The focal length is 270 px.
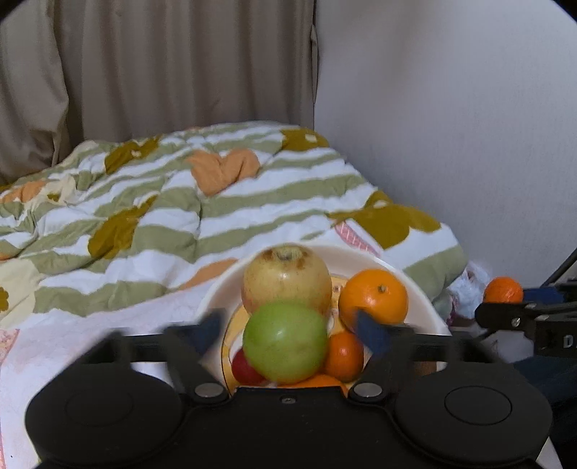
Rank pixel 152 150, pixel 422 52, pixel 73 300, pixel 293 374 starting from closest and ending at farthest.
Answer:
pixel 293 374 < pixel 73 300 < pixel 422 52 < pixel 152 150

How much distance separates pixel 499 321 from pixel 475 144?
0.619 m

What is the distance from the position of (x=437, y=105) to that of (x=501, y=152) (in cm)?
22.7

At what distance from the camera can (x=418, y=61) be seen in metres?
0.572

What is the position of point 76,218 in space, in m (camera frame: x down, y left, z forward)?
(-0.088, 0.562, 0.545)

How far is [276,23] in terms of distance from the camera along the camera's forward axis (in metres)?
0.877

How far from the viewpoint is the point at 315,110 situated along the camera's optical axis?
1.141 m

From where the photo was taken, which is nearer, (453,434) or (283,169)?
(453,434)

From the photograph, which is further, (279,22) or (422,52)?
(279,22)

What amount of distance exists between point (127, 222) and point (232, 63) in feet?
2.905

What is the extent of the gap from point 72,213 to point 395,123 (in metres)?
1.003

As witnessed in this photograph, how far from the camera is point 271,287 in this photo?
188mm

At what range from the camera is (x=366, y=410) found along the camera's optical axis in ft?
0.180

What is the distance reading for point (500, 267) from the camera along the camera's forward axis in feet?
1.812

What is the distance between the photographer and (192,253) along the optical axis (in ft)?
1.743

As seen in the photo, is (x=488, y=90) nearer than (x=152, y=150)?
Yes

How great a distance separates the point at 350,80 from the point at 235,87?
0.536 metres

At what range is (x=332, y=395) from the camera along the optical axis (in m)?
0.062

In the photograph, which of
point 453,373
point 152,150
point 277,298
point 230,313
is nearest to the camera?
point 453,373

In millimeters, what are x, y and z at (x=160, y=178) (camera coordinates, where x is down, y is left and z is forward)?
(-211, 369, 692)

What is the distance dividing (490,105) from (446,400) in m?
0.707

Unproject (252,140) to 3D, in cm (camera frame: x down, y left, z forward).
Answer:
(-39.0, 12.6, 88.4)

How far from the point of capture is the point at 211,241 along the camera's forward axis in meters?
0.571
